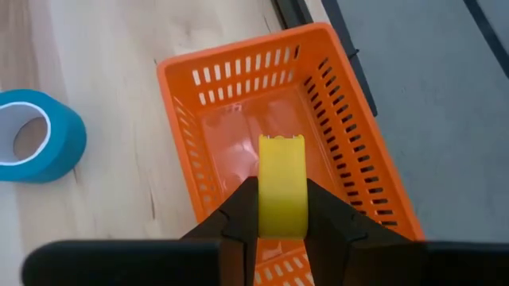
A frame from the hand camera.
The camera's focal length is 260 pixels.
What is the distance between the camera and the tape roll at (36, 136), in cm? 18.9 centimetres.
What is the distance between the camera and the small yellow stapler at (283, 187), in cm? 8.8 centimetres.
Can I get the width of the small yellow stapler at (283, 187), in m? Around 0.017 metres, I'd say.
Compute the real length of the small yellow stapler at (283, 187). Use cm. 3.5 centimetres or so.
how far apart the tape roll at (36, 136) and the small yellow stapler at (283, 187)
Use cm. The distance is about 20.0 centimetres.
